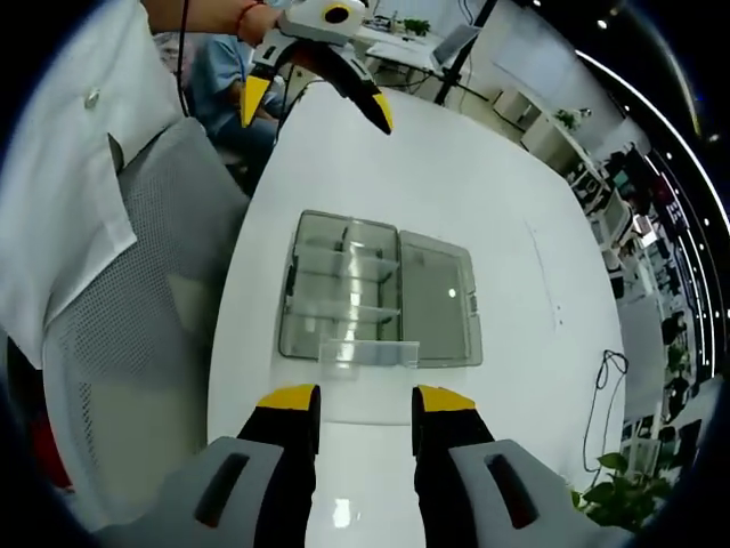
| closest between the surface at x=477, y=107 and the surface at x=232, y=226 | surface at x=232, y=226 |
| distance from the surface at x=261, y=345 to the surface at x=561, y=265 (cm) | 66 |
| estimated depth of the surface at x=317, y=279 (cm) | 28 |
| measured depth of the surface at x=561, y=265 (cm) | 46 |
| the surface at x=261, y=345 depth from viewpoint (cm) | 23 |
